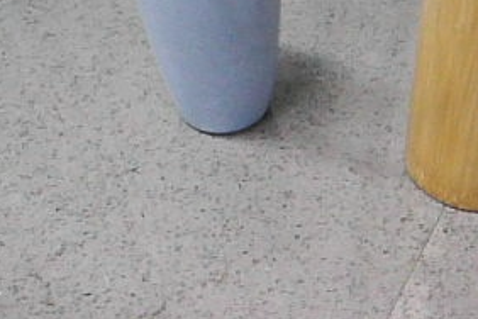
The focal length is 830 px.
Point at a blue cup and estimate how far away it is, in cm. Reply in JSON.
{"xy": [211, 22], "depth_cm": 40.9}
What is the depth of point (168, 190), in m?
0.450
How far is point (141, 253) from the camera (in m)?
0.421
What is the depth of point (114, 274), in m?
0.412
